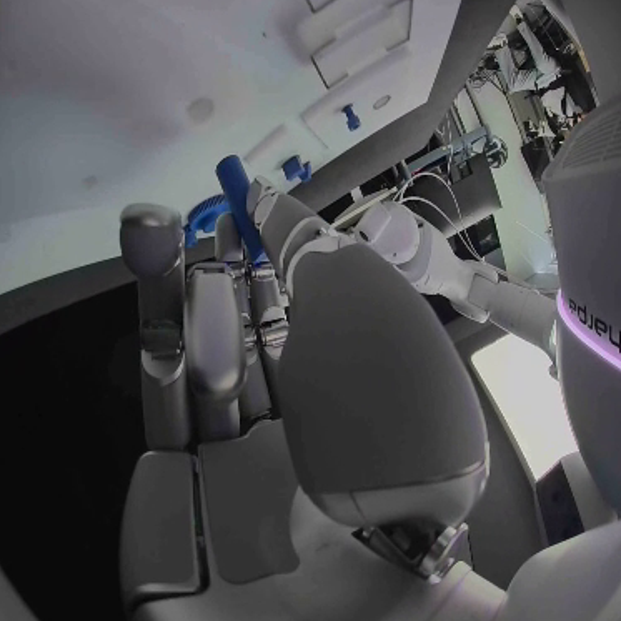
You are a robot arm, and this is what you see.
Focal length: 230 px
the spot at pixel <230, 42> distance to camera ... 7 centimeters
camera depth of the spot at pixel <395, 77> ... 16 centimeters
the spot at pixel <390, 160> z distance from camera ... 53 centimeters
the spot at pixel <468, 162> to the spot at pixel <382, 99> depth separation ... 102 centimeters
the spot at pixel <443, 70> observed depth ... 18 centimeters
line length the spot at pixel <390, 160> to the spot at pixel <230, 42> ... 57 centimeters
